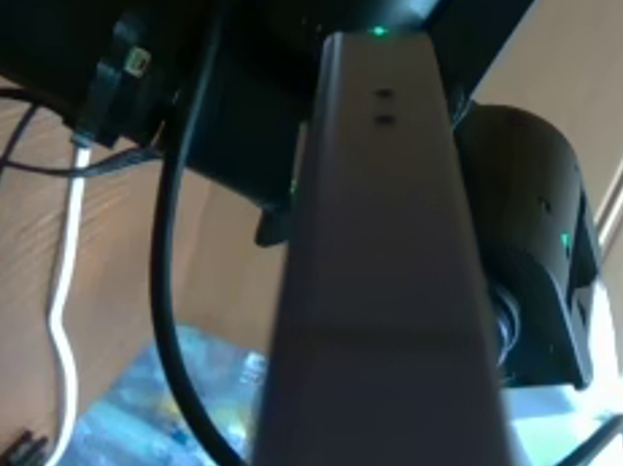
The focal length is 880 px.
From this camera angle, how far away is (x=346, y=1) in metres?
0.214

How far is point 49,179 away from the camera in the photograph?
22.60 inches

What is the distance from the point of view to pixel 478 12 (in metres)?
0.218

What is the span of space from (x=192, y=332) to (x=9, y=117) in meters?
0.618

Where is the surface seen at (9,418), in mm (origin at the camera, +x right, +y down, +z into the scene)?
(-223, 138, 640)

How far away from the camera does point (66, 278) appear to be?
2.109 ft

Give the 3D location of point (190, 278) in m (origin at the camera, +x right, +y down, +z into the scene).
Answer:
(-0.146, 0.057, 1.060)

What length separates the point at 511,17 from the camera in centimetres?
21.7

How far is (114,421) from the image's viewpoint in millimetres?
1155

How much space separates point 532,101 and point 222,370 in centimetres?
48.8

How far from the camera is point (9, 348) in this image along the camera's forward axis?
1.965 ft

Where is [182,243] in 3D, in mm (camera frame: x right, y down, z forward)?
(-145, 14, 992)

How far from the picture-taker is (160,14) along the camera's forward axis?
235mm

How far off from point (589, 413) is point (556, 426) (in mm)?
12

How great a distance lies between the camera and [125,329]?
33.86 inches
